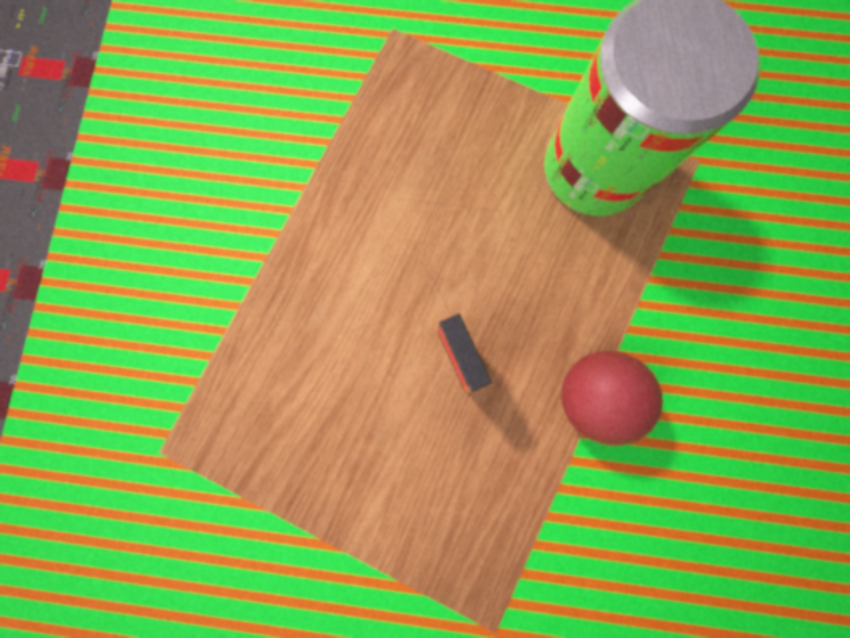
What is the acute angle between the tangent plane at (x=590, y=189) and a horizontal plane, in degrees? 90
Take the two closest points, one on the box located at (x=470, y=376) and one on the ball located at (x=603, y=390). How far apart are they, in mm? 47
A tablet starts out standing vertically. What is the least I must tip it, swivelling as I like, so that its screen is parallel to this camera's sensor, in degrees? 82
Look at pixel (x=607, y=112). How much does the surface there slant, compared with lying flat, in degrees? 90
